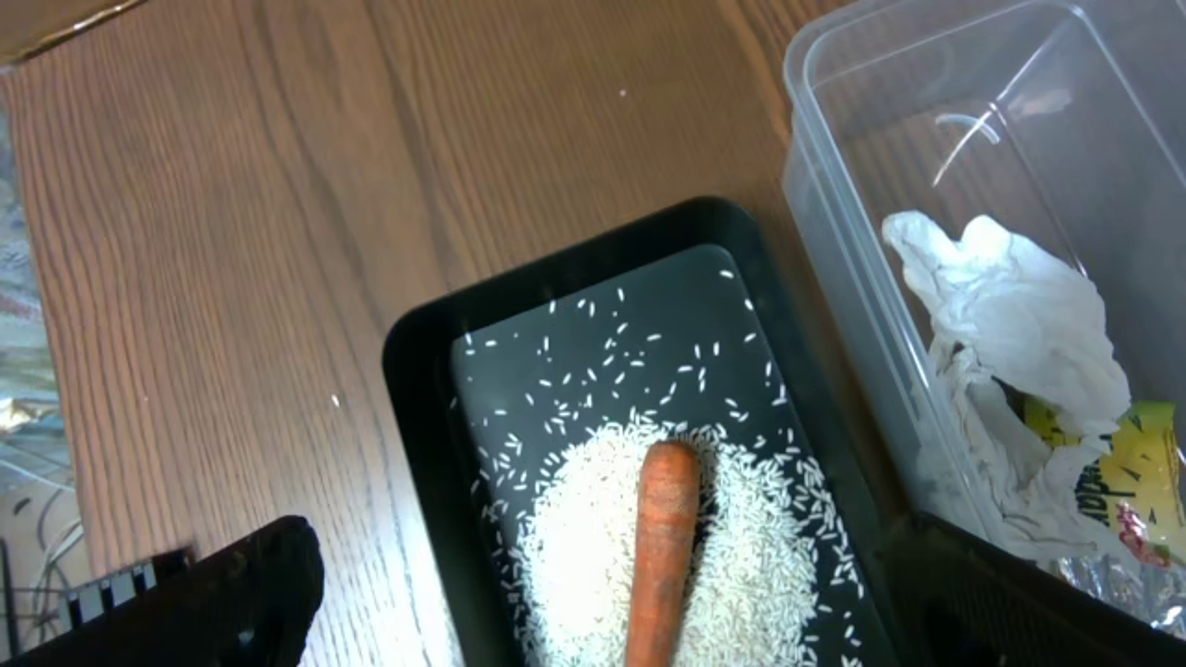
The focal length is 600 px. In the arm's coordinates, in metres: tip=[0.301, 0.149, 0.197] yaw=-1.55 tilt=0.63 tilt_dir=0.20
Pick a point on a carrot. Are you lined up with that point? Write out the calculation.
Carrot: pixel (669, 484)
Spot straight below the gripper: (644, 475)
Error right in the image ≈ 0.012 m
Error up in the image ≈ -0.003 m
Image right, in the arm's axes = (cos(yaw), sin(yaw)) = (cos(-1.55), sin(-1.55)) = (0.021, -1.000)
Image up, in the arm's axes = (-sin(yaw), cos(yaw)) = (1.000, 0.021)
Move = error right · image right + error up · image up = 0.012 · (0.021, -1.000) + (-0.003) · (1.000, 0.021) = (-0.003, -0.012) m
Goal = tip + move = (0.301, 0.149) + (-0.003, -0.012) = (0.298, 0.137) m
Length of the move = √((-0.003)² + (-0.012)²) = 0.012 m
Lined up (within 0.02 m)? 0.012 < 0.02, so yes
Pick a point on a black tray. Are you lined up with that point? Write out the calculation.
Black tray: pixel (660, 258)
Spot straight below the gripper: (644, 475)
Error right in the image ≈ 0.007 m
Error up in the image ≈ 0.108 m
Image right, in the arm's axes = (cos(yaw), sin(yaw)) = (cos(-1.55), sin(-1.55)) = (0.021, -1.000)
Image up, in the arm's axes = (-sin(yaw), cos(yaw)) = (1.000, 0.021)
Move = error right · image right + error up · image up = 0.007 · (0.021, -1.000) + 0.108 · (1.000, 0.021) = (0.108, -0.005) m
Goal = tip + move = (0.301, 0.149) + (0.108, -0.005) = (0.409, 0.144) m
Length of the move = √(0.108² + (-0.005)²) = 0.108 m
Lined up (within 0.02 m)? 0.108 ≥ 0.02, so no
